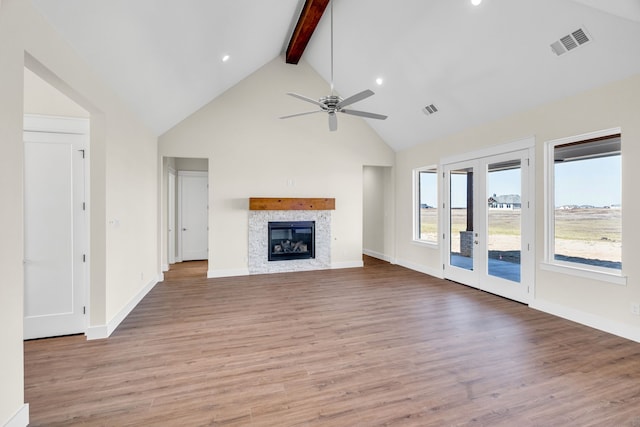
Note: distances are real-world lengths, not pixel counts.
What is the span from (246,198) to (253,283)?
1845 mm

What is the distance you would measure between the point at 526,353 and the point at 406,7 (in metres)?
4.56

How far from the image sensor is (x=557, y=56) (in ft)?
11.9

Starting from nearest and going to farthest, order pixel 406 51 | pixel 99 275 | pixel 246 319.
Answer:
pixel 99 275 → pixel 246 319 → pixel 406 51

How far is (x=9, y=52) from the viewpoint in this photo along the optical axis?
180cm

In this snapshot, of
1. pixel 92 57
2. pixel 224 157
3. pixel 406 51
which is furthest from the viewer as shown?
pixel 224 157

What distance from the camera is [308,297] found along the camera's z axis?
16.2 feet

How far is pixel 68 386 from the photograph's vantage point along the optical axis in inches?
96.5

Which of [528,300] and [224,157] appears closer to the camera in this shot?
[528,300]

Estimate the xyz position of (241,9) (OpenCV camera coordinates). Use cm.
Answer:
(-101, -263, 393)

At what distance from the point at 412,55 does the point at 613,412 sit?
4.89 m

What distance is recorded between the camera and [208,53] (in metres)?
4.33

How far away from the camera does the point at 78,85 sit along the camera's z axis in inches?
107

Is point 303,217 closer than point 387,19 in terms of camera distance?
No

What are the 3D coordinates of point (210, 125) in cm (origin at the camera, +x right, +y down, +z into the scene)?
(-227, -182, 632)

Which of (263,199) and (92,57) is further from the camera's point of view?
(263,199)

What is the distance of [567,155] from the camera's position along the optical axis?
4207 millimetres

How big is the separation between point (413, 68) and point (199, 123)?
4.24 metres

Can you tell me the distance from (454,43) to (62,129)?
5.00 meters

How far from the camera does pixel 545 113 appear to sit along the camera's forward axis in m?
4.27

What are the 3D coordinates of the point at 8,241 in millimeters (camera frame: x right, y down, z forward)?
(-1867, 168, 1830)

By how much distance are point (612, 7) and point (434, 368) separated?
3.39 metres

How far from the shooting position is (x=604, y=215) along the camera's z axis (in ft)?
12.4
